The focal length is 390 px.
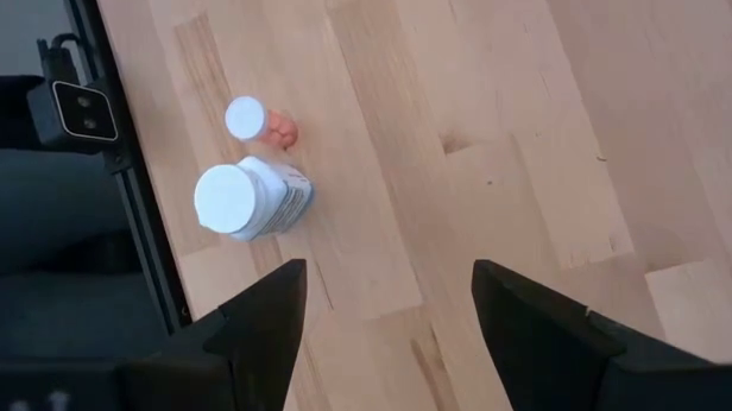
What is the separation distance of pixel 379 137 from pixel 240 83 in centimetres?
12.1

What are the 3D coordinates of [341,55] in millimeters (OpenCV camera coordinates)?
(-18, -112, 286)

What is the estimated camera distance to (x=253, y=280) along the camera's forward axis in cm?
30.4

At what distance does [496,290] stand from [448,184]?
0.187m

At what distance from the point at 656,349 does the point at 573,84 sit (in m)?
0.241

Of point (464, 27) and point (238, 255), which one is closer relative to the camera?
point (464, 27)

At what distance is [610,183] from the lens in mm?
253

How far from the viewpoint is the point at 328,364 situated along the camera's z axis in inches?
11.56

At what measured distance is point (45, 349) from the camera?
36.2 cm

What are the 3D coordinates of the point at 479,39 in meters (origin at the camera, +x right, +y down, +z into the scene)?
(0.078, -0.115, 0.266)

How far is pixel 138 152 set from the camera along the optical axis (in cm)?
32.0

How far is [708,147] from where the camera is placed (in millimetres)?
241

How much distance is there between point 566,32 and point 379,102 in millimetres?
132

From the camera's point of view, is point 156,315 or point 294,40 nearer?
point 294,40

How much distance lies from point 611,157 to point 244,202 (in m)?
0.234

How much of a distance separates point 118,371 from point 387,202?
25.1cm

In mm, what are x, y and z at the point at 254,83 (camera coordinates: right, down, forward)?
(-87, -95, 300)

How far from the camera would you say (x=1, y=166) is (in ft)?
1.164

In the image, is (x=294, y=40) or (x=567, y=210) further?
(x=294, y=40)

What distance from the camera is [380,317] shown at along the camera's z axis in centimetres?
28.5

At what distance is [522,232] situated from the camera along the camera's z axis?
0.867 ft
